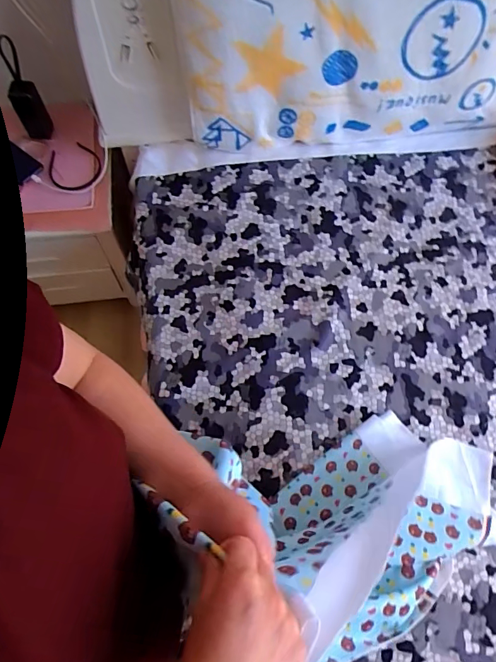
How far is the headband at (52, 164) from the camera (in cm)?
105.9
